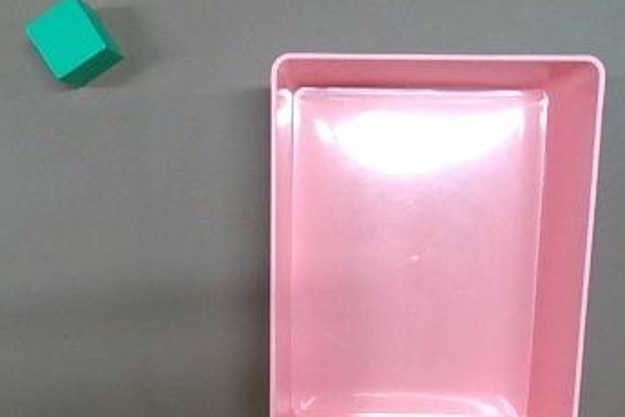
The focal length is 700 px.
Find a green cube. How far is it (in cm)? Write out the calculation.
Pixel: (69, 33)
Edge pixels: (52, 9), (97, 77)
Apparent size = √((97 - 52)² + (77 - 9)²) = 82 px
True size ≈ 6.3 cm
Distance from the camera = focal length · true size / apparent size = 700 · 6.3 / 82 = 53.8 cm
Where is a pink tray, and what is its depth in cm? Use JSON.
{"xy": [435, 176], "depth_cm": 61.6}
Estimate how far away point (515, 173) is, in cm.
61.2
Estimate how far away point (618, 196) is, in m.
0.61
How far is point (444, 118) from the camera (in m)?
0.61
